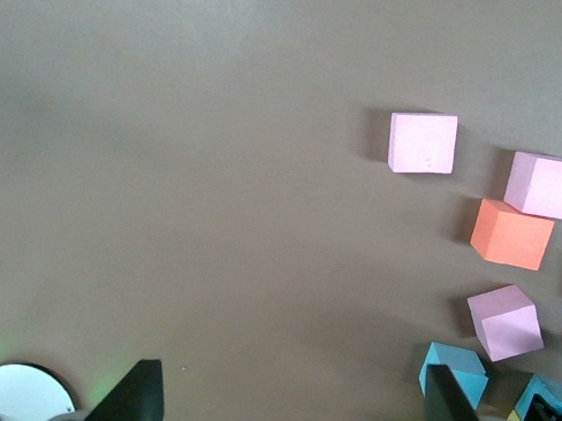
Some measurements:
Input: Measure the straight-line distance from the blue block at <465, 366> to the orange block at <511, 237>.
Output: approximately 180 millimeters
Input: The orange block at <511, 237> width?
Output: approximately 80 millimeters
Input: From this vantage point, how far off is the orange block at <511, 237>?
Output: approximately 493 millimeters
